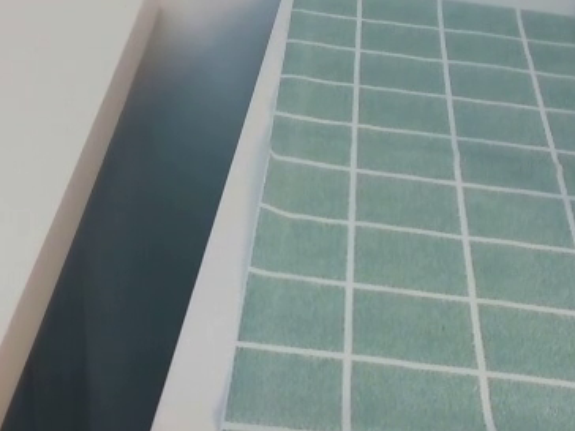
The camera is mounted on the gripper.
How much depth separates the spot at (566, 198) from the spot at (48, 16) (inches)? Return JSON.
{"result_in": 4.4}
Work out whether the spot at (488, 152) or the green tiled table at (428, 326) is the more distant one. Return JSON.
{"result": "spot at (488, 152)"}
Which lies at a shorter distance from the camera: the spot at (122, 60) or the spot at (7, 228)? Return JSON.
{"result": "spot at (7, 228)"}
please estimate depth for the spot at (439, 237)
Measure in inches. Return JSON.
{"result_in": 16.3}
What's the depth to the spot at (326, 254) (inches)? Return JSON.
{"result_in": 15.6}
